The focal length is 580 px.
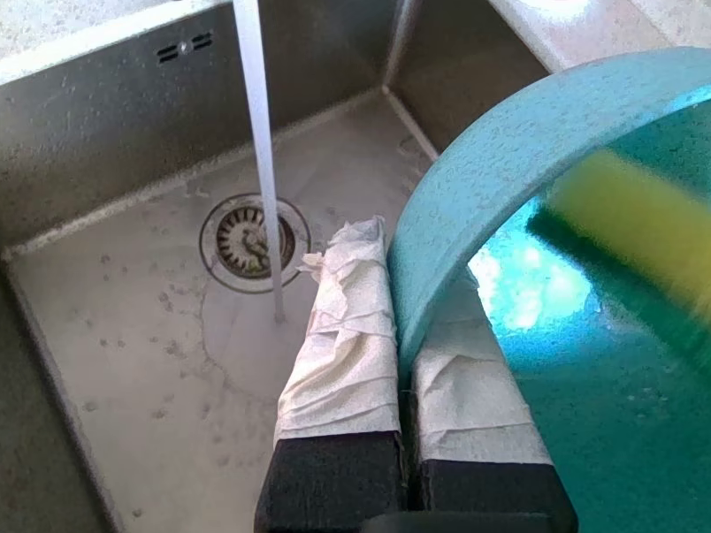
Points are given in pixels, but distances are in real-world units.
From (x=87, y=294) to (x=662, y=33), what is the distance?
1.902 ft

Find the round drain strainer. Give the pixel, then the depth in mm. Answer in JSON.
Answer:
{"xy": [249, 241], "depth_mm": 616}

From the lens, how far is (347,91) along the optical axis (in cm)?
67.3

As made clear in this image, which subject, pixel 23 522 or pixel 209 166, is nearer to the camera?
pixel 23 522

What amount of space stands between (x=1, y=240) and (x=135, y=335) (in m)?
0.163

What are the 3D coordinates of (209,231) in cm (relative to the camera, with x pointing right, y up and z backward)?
(-15.8, 3.8, -61.4)

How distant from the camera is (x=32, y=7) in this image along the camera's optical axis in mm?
428

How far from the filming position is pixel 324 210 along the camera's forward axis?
0.640 metres

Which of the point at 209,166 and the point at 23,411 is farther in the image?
the point at 209,166

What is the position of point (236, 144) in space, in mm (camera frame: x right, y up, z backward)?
(-133, 136, -635)

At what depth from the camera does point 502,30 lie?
0.510 metres

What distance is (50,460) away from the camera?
444 mm

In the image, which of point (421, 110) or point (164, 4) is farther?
point (421, 110)

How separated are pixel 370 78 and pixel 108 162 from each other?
1.023ft

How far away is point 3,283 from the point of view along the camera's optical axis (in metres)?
0.536

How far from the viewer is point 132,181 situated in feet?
1.940

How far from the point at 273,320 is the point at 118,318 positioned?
0.154 m

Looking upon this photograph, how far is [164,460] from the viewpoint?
521mm
